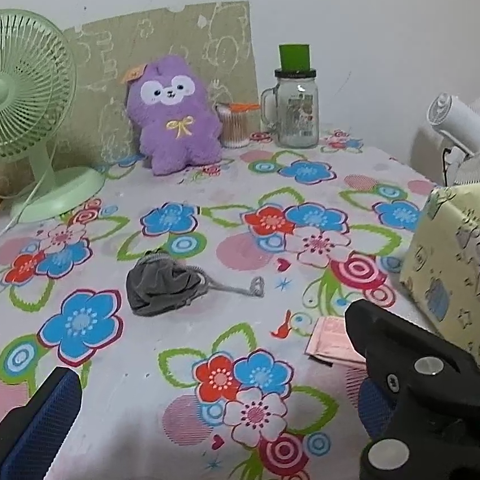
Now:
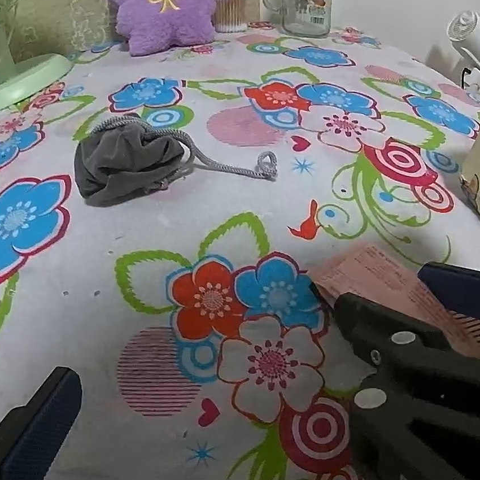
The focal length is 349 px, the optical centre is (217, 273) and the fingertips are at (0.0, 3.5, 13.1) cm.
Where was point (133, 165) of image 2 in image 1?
[168, 291]
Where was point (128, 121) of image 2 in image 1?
[162, 257]
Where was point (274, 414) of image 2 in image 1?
[255, 443]
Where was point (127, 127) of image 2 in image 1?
[162, 263]
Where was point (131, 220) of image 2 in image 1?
[167, 327]
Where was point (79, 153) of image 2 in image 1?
[130, 280]
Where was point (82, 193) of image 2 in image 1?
[132, 307]
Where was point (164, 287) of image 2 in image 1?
[190, 371]
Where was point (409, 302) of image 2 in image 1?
[341, 374]
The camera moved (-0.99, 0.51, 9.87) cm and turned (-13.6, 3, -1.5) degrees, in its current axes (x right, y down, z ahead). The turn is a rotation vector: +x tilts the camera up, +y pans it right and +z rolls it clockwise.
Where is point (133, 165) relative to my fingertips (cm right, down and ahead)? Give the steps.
Match in image 1: (168, 291)
Lens distortion: too large to triangulate
Depth ≈ 17.7 cm
Right of the camera ≈ -4.5 cm
Down from the camera ≈ -5.8 cm
Offset = (right, down, depth) − fingertips = (-4.5, -5.8, 17.7) − (0.0, 3.5, 13.1) = (-4.5, -9.3, 4.6) cm
Between the fingers? no
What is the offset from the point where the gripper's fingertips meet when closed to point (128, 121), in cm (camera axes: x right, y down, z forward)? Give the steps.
Match in image 1: (162, 257)
Lens distortion: too large to triangulate
Depth ≈ 18.6 cm
Right of the camera ≈ -5.2 cm
Down from the camera ≈ -8.9 cm
Offset = (right, down, depth) − fingertips = (-5.2, -8.9, 18.6) − (0.0, 3.5, 13.1) = (-5.2, -12.4, 5.5) cm
Between the fingers? no
